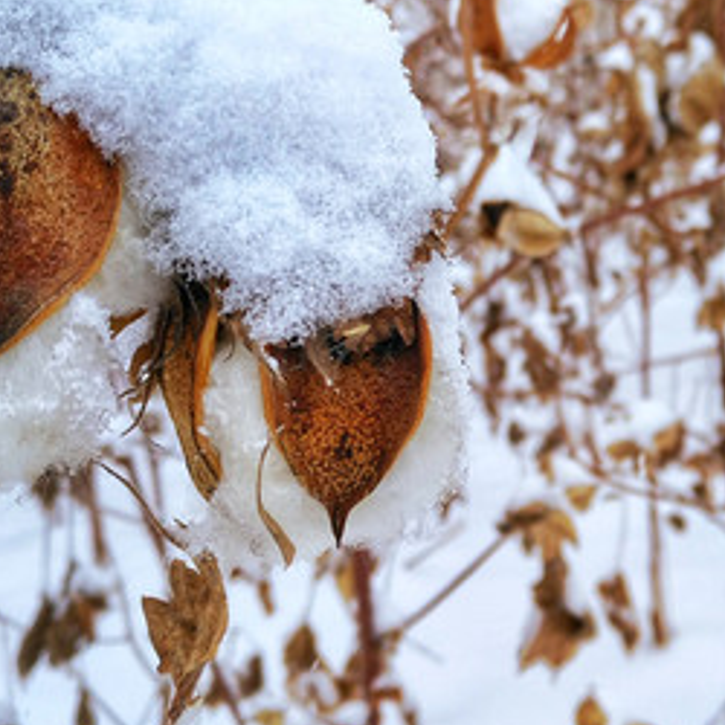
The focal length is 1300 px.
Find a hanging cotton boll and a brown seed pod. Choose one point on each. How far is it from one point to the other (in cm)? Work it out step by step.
Hanging cotton boll: pixel (279, 491), depth ≈ 17.9 cm
Brown seed pod: pixel (4, 207), depth ≈ 15.9 cm
Offset in the image plane ≈ 4.8 cm
Depth offset = 17.9 − 15.9 = 2.0 cm
Total distance = √(offset in the image plane² + depth offset²) = √(4.8² + 2.0²) = 5.2 cm
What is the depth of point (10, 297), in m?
0.158
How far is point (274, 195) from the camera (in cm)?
17.0
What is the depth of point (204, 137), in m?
0.171
